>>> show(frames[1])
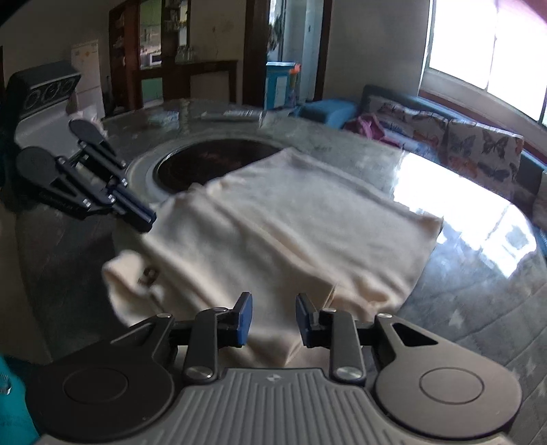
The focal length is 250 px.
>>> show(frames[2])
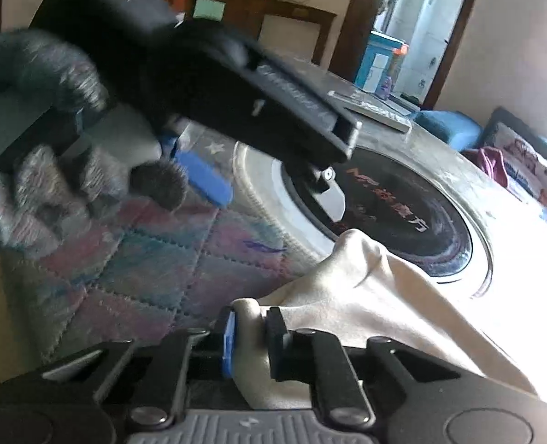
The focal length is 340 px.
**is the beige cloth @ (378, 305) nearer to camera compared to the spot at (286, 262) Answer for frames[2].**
yep

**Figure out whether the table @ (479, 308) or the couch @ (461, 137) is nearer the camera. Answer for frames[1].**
the table

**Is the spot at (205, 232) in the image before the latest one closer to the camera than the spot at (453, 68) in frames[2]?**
yep

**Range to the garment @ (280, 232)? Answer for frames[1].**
roughly 26.4 centimeters

